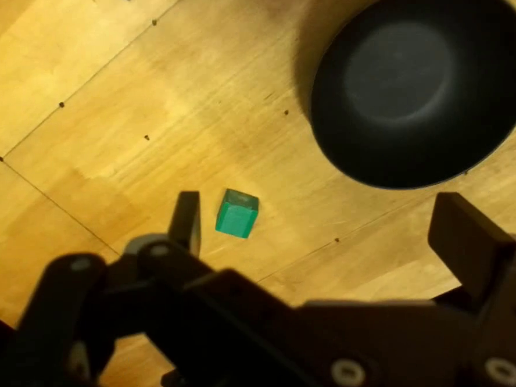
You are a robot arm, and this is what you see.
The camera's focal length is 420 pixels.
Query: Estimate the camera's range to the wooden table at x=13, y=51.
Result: Around 396 mm
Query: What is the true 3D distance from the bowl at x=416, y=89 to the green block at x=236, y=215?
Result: Around 216 mm
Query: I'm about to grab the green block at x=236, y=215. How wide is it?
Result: Around 41 mm
